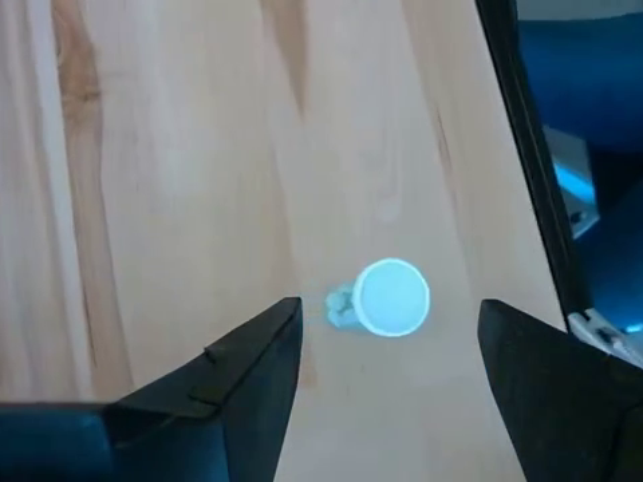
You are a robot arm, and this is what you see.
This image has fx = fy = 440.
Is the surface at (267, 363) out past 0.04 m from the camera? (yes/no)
Yes
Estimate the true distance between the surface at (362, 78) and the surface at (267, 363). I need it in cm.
19.7 cm
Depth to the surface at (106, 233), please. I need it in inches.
7.6 in
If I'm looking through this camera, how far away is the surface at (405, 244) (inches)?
8.7 in
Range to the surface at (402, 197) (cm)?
22.6 cm
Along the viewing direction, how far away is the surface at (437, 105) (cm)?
24.2 cm
